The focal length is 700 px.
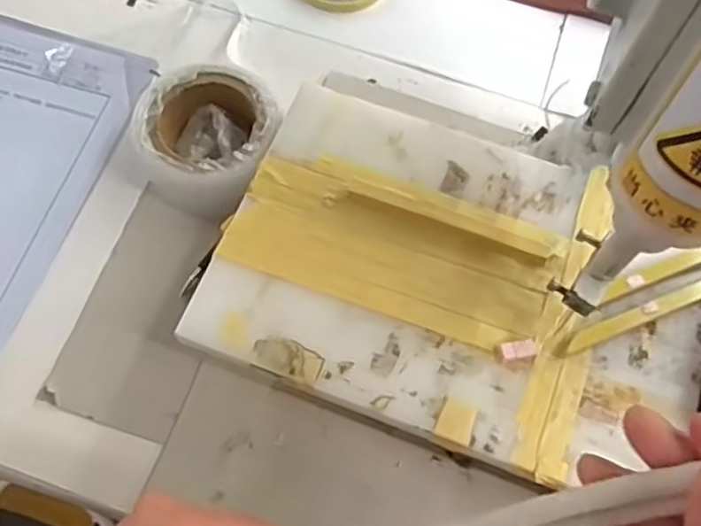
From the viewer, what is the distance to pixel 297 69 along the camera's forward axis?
1.821 feet

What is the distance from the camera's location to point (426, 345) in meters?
0.412

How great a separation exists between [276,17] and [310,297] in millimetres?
276

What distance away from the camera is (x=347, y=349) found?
0.410m

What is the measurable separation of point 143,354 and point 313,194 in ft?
0.513

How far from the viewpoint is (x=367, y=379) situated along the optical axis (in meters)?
0.403

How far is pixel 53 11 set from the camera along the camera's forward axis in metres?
0.572

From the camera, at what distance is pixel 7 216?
19.70 inches

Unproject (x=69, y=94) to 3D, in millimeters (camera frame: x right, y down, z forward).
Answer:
(-219, -131, 544)

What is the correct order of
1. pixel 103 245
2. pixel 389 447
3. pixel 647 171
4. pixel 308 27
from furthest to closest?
pixel 308 27, pixel 103 245, pixel 389 447, pixel 647 171

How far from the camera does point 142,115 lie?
0.484 m

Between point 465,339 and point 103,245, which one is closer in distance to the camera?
point 465,339

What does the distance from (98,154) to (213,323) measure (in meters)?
0.195

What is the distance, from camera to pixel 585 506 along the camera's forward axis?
0.782 ft

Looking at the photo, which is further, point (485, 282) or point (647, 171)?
point (485, 282)

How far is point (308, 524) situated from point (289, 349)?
11.2cm

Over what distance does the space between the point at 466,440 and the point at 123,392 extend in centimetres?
22.3

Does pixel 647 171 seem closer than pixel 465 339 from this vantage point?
Yes

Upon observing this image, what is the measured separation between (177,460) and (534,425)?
0.220 metres

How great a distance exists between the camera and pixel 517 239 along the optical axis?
43.5 centimetres

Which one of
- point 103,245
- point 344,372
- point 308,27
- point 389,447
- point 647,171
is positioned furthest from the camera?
point 308,27

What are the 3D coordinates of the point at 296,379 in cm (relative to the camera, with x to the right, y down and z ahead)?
(-3.1, 6.7, 40.2)

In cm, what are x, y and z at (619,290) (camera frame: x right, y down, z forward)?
(16.1, 1.7, 42.0)
